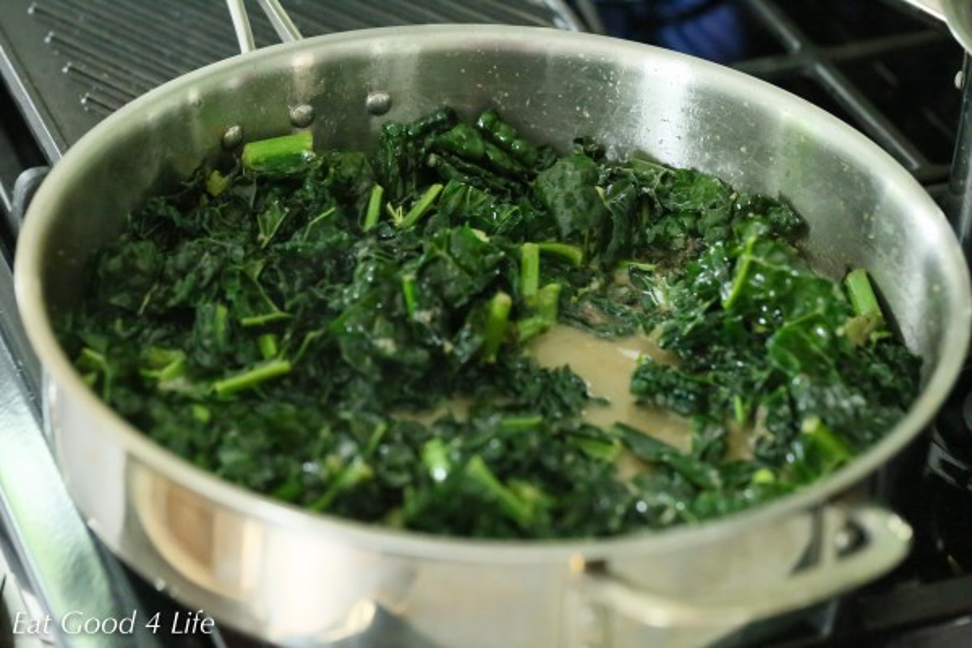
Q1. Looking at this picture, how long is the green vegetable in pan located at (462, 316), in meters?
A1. Around 0.285 meters long.

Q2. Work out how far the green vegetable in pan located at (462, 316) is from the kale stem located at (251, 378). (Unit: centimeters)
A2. Roughly 7.9 centimeters.

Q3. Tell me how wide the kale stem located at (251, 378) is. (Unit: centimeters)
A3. 0.6 centimeters or so.

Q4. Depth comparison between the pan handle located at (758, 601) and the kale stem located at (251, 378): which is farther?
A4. The more distant is the kale stem.

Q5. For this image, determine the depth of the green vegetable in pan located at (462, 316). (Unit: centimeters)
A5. Close to 65.5 centimeters.

